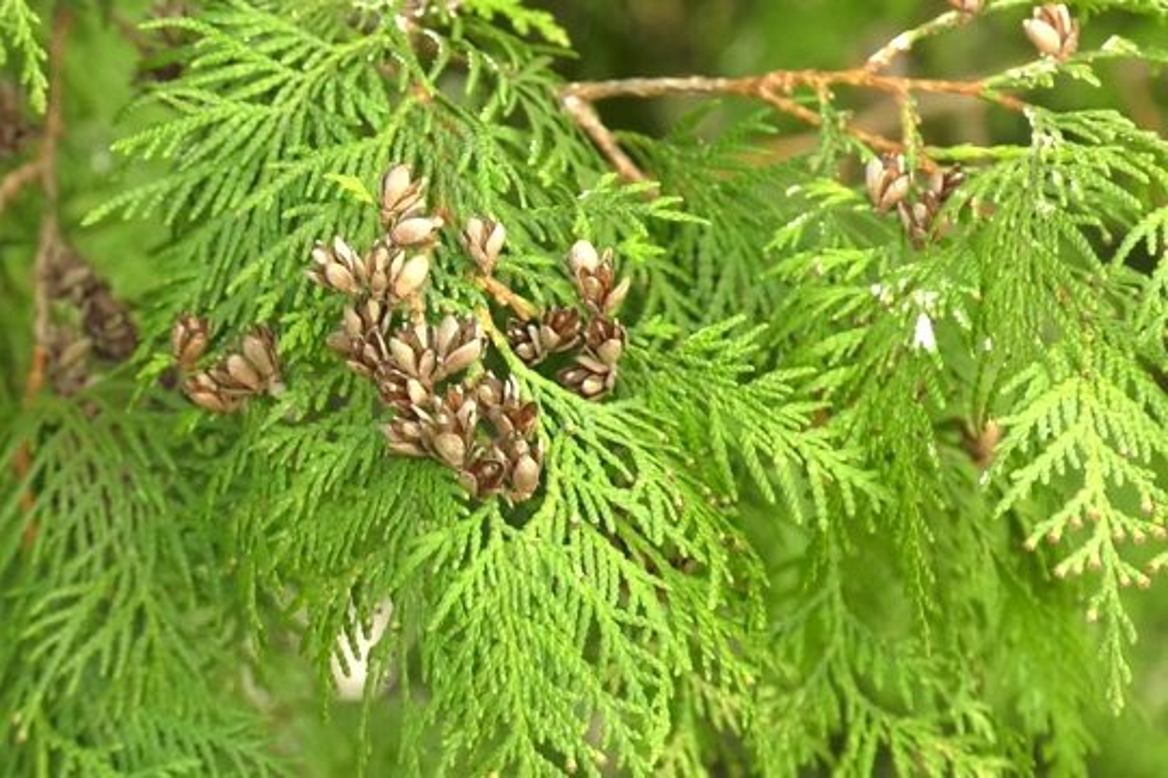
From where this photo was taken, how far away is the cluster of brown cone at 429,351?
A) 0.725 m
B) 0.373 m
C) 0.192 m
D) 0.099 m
B
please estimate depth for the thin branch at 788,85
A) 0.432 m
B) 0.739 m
A
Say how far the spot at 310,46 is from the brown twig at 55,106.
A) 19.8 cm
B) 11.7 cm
B
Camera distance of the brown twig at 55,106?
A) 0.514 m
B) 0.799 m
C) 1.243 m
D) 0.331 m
A
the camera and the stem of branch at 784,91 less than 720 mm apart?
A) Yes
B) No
A
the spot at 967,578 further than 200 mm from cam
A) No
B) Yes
B
